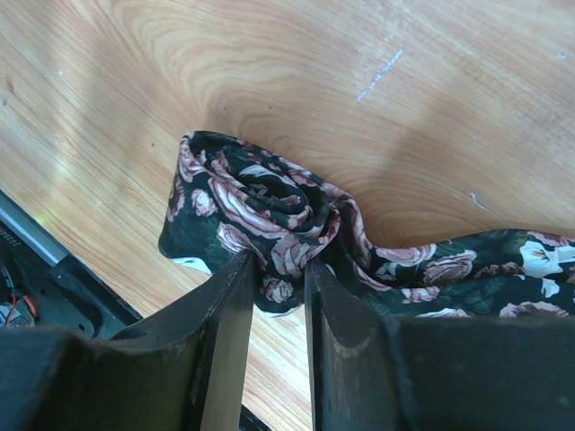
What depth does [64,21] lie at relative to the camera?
182 millimetres

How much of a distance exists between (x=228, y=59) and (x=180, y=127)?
42 millimetres

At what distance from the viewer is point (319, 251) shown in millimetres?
131

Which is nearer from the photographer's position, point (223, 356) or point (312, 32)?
point (223, 356)

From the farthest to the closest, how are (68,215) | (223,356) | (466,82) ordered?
(68,215) → (466,82) → (223,356)

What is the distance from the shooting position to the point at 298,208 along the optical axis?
0.134 metres

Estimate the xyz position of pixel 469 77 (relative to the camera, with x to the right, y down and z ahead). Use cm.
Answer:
(5.8, -4.4, 12.0)

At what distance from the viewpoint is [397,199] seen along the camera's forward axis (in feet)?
0.483

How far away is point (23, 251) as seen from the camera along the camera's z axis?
0.926 ft

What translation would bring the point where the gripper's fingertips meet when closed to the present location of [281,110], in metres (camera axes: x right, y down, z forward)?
(0.001, -0.059, 0.004)

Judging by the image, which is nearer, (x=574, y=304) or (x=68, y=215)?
(x=574, y=304)

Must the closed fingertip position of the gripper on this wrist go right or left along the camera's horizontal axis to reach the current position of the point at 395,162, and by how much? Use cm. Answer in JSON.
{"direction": "right", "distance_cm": 4.4}

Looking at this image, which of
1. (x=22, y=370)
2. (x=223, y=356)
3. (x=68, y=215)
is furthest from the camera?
(x=68, y=215)

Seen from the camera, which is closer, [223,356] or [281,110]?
[223,356]

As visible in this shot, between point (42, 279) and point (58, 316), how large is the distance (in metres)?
0.032

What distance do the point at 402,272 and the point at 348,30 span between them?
87mm

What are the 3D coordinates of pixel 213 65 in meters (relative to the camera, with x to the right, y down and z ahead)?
(-0.030, -0.061, 0.158)

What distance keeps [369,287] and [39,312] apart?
279mm

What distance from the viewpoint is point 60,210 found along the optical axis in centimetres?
25.0

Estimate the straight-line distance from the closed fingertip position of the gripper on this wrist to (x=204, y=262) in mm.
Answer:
28

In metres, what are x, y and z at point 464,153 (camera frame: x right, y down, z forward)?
(0.060, -0.021, 0.130)

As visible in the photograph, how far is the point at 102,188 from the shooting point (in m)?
0.222

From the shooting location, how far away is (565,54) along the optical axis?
10.7 centimetres

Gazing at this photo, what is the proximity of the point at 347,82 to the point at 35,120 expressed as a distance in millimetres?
187

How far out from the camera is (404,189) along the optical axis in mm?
144

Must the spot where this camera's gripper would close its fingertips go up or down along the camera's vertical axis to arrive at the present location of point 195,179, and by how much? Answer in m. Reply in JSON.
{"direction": "up", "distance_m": 0.030}

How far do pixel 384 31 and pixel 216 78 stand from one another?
7.0cm
